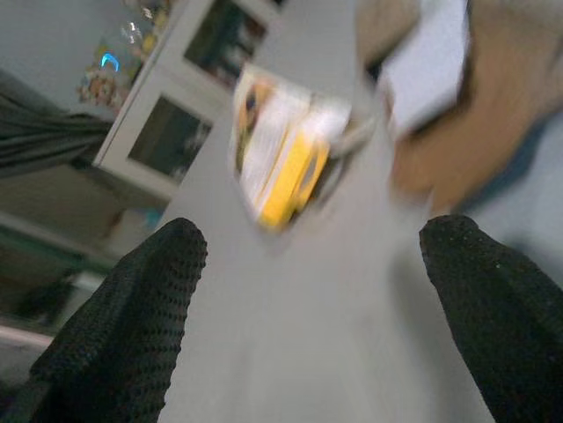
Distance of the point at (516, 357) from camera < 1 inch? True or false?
False

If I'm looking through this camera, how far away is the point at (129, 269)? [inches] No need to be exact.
3 inches

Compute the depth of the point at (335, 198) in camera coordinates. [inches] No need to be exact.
10 inches

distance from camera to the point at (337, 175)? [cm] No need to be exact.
27 centimetres

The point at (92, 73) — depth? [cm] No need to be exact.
119 centimetres

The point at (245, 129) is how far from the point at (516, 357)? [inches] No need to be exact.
12 inches

